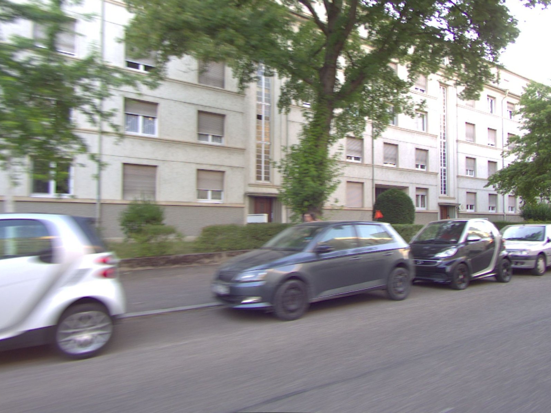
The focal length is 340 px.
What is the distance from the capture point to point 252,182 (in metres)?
19.5

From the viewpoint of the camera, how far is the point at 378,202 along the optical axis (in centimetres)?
1735

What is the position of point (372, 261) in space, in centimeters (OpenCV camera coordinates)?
(177, 96, 621)

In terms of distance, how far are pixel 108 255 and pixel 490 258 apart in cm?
831

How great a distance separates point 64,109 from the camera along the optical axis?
8.71 meters

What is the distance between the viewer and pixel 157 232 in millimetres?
9774

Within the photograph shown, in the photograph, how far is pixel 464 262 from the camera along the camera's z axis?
24.7 ft

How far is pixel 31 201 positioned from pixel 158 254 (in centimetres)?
832

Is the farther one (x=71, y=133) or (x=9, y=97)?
(x=71, y=133)

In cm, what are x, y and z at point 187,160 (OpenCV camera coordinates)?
(-454, -227, 1748)

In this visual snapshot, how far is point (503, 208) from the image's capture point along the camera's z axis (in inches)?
1334

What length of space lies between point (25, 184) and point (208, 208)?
7.97 metres

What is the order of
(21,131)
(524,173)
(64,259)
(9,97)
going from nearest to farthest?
(64,259) < (9,97) < (21,131) < (524,173)

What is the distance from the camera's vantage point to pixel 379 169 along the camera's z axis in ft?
81.0

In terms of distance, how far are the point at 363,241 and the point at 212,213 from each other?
12.5 m

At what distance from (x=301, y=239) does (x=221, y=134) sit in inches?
560

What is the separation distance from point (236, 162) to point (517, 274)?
13.7m

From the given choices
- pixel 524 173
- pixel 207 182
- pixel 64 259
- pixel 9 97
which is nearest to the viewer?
pixel 64 259

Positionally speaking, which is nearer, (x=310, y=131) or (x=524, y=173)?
(x=310, y=131)

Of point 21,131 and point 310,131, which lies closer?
point 21,131

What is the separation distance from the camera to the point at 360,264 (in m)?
5.66

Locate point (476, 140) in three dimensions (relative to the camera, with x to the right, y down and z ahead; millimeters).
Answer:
(18475, -5813, 31337)

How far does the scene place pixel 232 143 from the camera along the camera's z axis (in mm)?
18785
